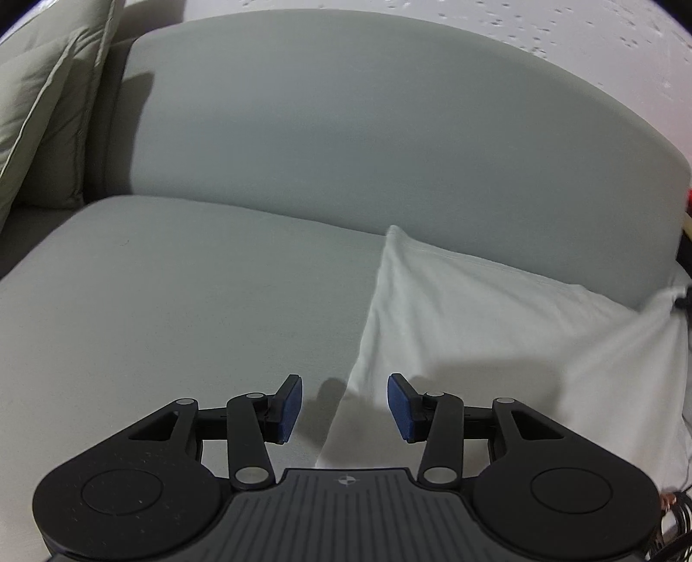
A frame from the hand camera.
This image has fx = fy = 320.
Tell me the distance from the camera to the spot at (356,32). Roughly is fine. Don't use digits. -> twenty-six centimetres
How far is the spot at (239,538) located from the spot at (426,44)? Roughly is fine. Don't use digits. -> thirty-nine centimetres
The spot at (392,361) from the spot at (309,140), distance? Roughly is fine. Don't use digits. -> twenty-four centimetres
